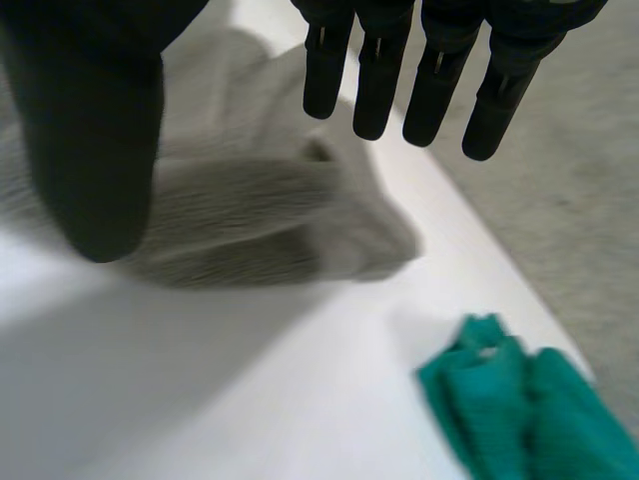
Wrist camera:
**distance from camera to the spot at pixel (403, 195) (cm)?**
It's roughly 45.5 cm from the lens.

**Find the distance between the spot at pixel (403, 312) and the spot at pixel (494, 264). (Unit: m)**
That's roughly 0.279 m.

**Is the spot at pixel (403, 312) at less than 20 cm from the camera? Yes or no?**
no

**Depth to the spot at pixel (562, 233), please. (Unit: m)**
Somewhere near 0.559 m.

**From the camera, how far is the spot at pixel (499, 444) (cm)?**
It's roughly 25.0 cm from the lens.

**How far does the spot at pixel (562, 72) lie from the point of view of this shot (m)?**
Depth: 0.511 m.

